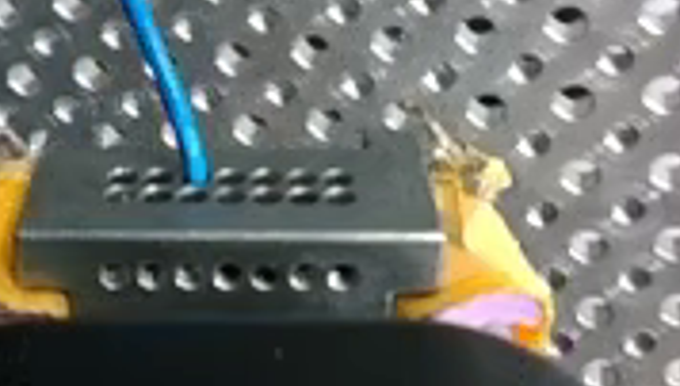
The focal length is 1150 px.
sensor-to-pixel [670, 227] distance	29 centimetres
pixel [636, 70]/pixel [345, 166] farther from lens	pixel [636, 70]
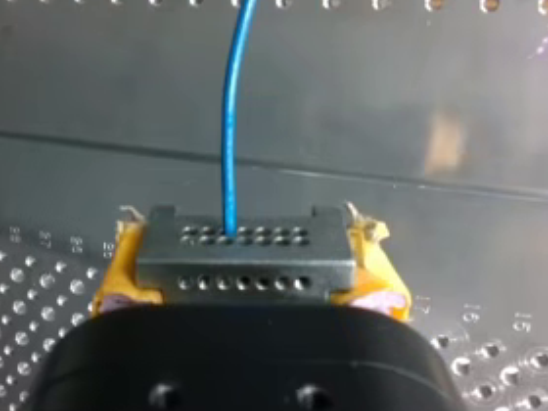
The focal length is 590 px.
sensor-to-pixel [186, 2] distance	29 centimetres
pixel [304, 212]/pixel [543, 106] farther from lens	pixel [304, 212]
